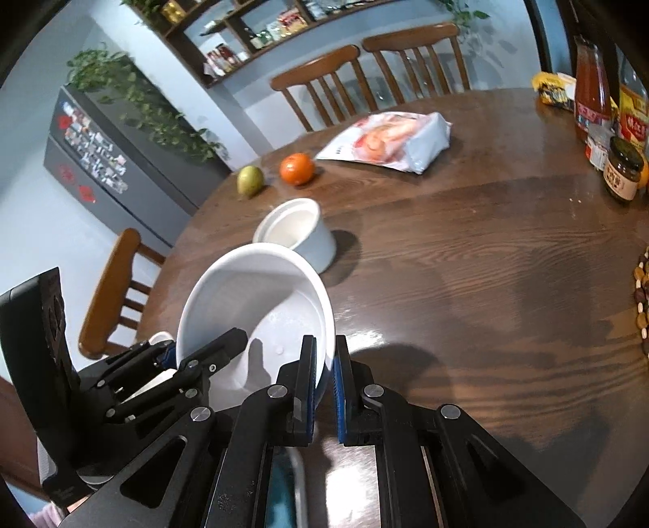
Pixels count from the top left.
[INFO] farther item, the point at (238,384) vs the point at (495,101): The point at (495,101)
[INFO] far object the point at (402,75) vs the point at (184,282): The point at (402,75)
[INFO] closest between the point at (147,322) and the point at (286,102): The point at (147,322)
